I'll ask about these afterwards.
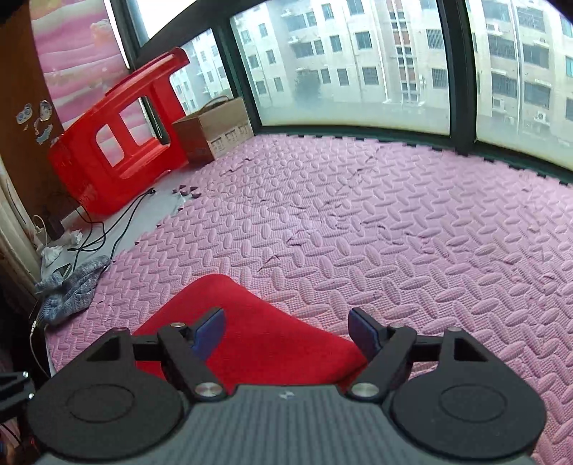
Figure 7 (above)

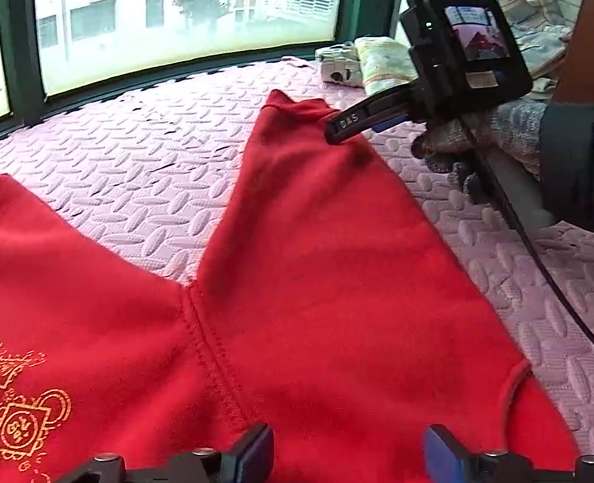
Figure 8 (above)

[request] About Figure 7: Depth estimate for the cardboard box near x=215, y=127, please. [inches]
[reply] Approx. 23.0 inches
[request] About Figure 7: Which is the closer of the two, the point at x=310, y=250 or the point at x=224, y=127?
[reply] The point at x=310, y=250
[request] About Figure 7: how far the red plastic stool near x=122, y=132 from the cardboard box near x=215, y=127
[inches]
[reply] Approx. 10.1 inches
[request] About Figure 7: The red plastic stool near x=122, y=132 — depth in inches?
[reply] Approx. 21.7 inches
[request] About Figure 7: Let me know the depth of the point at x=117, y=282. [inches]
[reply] Approx. 12.9 inches
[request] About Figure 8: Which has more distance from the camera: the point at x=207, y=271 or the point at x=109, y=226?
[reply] The point at x=109, y=226
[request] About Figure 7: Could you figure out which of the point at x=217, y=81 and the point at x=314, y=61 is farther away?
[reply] The point at x=217, y=81
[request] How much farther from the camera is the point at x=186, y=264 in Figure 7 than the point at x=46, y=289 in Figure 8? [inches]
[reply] 2.2 inches
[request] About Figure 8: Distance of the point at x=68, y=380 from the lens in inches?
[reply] Approx. 8.1 inches
